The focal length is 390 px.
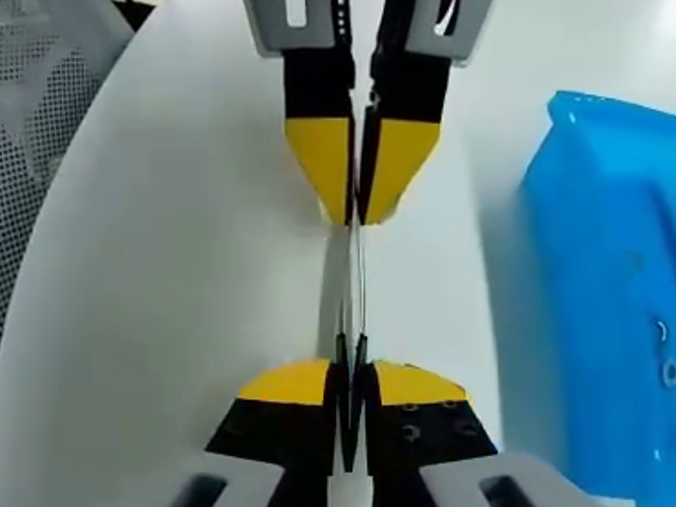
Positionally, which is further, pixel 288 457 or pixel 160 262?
pixel 160 262

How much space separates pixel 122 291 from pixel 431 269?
0.418ft

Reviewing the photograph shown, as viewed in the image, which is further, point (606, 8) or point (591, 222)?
point (606, 8)

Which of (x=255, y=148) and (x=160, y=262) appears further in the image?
(x=255, y=148)

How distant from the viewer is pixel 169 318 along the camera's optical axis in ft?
0.46

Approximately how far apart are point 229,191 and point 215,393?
87mm

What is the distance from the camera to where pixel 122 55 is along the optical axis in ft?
0.69

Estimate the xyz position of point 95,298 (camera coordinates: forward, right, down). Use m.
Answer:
(0.139, -0.102, 0.023)

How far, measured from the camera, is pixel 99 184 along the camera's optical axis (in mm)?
164

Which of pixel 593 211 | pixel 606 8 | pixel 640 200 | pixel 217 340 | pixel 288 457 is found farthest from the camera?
pixel 606 8

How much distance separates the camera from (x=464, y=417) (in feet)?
0.26

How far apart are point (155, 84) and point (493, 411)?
240mm

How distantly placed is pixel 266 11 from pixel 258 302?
102 mm

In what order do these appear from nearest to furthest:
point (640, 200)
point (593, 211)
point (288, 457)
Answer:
point (288, 457) → point (593, 211) → point (640, 200)

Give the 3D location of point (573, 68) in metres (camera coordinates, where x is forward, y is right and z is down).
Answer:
(0.225, 0.178, -0.133)

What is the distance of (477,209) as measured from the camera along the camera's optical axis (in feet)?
0.55

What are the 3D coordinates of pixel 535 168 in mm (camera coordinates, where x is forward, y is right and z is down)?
(157, 91, -37)

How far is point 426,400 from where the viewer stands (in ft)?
0.29

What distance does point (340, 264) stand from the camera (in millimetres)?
153

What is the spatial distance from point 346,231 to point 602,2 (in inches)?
17.21

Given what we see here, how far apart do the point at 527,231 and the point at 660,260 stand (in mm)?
87

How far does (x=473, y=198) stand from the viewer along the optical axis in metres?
0.17

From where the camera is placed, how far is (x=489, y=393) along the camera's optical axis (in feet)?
0.43
